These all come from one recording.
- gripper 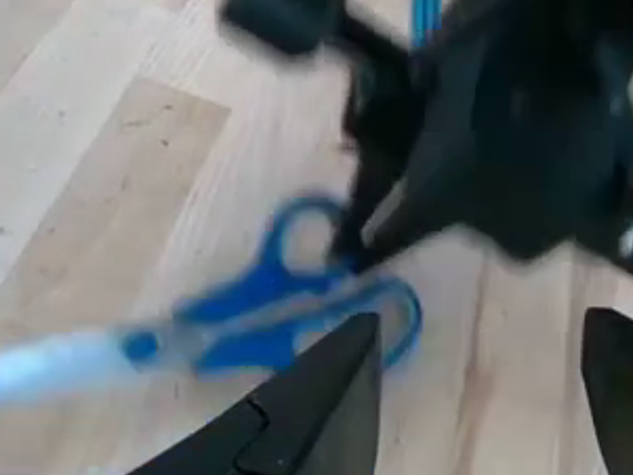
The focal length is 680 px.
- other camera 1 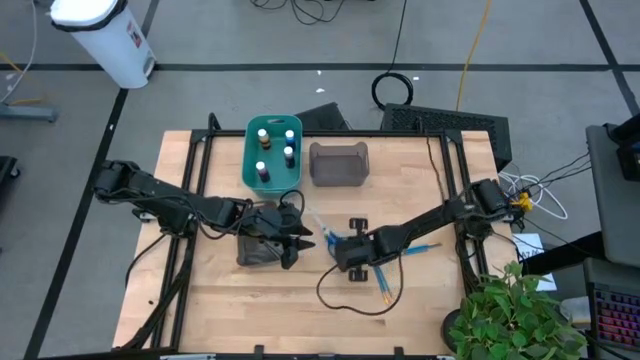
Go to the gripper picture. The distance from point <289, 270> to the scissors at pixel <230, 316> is 3.1 centimeters.
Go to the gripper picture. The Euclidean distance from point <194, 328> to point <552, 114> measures 16.7 centimeters.
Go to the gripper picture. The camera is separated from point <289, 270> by 29.4 centimeters.
